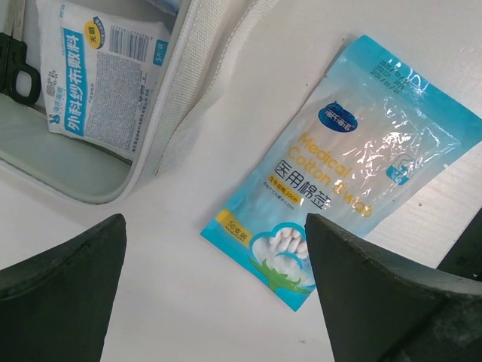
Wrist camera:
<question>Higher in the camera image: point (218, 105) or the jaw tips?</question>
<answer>point (218, 105)</answer>
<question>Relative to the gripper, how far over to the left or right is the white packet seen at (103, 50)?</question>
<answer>7.7 cm to the left</answer>
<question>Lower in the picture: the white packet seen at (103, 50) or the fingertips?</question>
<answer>the fingertips</answer>
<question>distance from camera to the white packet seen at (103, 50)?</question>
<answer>22.0 cm</answer>
